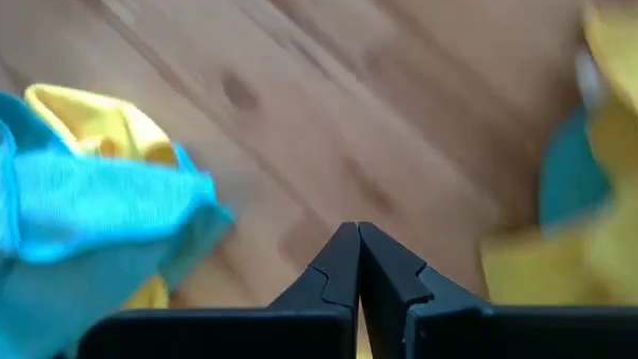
Let me know the depth of the surface at 298,80.
24.8 centimetres.
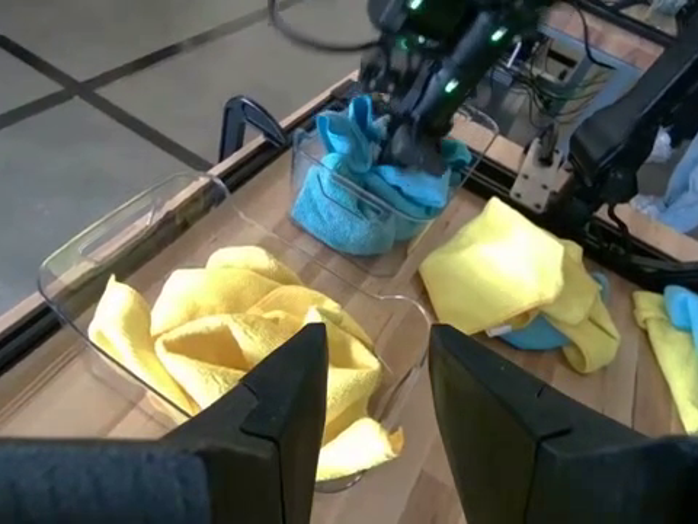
Let me know the depth of the surface at 381,499.
37.4 centimetres.
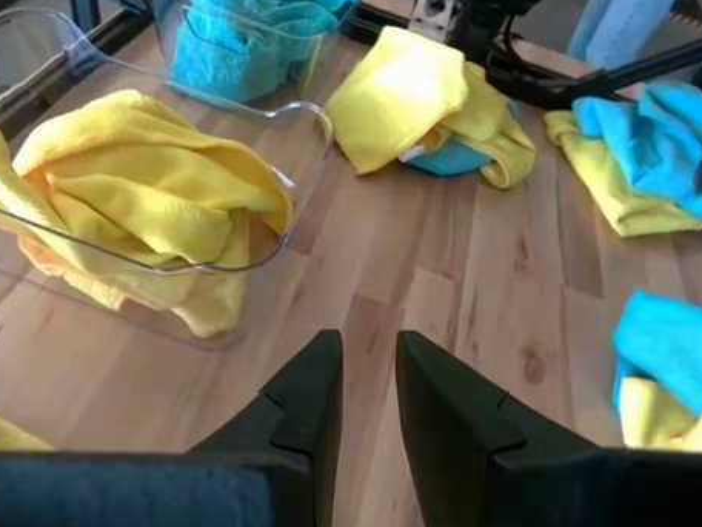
Let me know the depth of the surface at 265,288.
38.2 centimetres.
